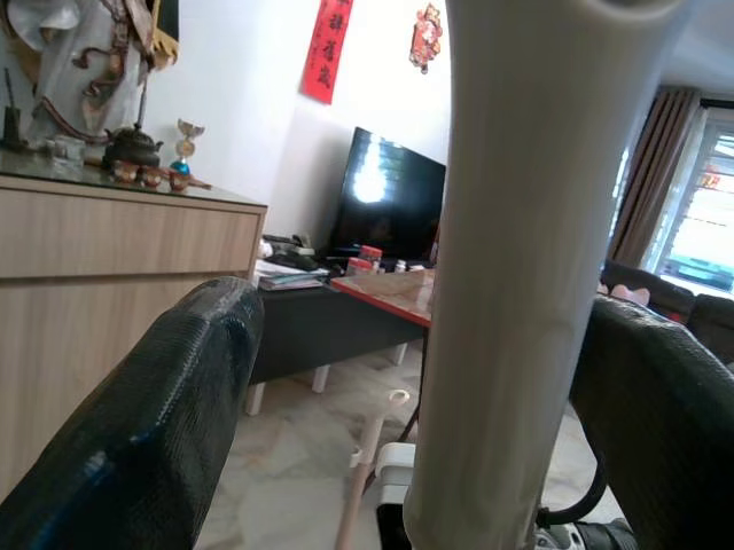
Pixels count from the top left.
**So how far is pixel (580, 233) from pixel (80, 55)?
[A] 0.637m
[B] 2.595m
[C] 5.237m
[D] 1.286m**
D

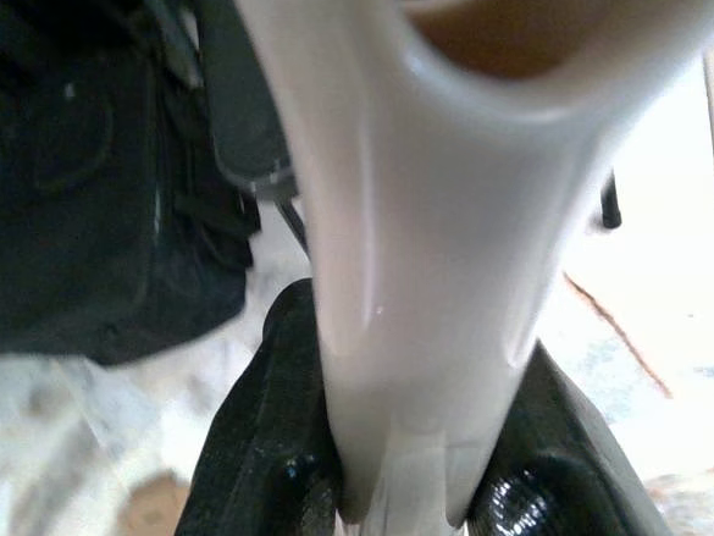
**So how far is pixel (62, 414) from pixel (42, 529)?
[A] 0.134m
[B] 0.085m
[C] 0.210m**
C

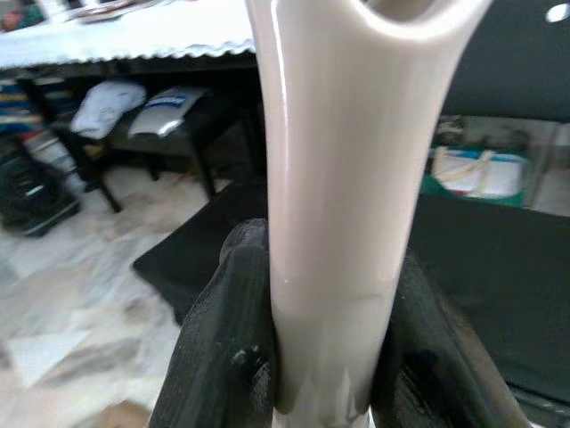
**So how far is pixel (279, 369) from pixel (141, 266)?
[A] 0.930m
[B] 2.034m**
A

